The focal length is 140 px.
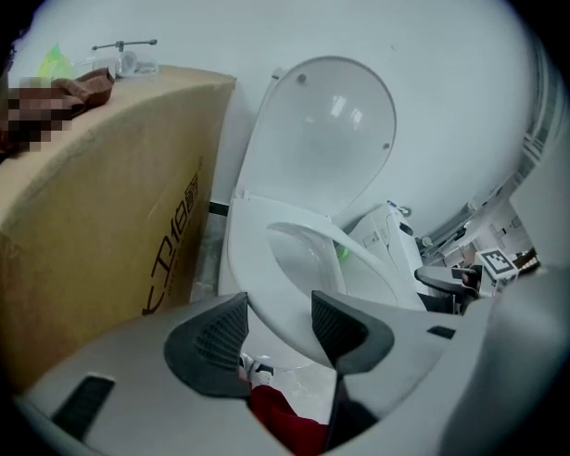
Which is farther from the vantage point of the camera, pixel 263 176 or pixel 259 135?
pixel 263 176

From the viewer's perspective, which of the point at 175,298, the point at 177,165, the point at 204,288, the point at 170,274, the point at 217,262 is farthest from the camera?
the point at 217,262

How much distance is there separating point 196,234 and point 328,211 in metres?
0.481

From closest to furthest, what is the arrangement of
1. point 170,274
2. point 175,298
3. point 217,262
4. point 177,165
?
1. point 177,165
2. point 170,274
3. point 175,298
4. point 217,262

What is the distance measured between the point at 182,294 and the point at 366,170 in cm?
64.5

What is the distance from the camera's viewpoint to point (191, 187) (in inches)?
11.00

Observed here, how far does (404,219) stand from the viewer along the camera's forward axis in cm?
77.3

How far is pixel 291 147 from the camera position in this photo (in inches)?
11.34

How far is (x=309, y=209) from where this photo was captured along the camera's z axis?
0.447m

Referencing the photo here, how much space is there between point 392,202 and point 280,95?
924 millimetres

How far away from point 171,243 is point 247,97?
0.477 metres

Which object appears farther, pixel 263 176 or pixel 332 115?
pixel 263 176

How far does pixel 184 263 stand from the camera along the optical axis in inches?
13.28

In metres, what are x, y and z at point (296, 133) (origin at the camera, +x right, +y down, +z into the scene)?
(0.025, -0.202, 0.264)

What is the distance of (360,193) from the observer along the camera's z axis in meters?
0.414

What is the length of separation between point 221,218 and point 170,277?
1.881 feet

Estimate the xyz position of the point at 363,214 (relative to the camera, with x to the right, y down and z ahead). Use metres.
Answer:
(0.557, -0.093, 0.921)

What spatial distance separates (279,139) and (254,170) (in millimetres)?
91

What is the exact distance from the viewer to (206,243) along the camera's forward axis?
2.124 feet

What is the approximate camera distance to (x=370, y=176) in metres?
0.370

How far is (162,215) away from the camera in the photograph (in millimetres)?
167

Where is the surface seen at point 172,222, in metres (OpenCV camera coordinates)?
(-0.201, -0.009, 0.211)

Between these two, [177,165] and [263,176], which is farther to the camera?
[263,176]
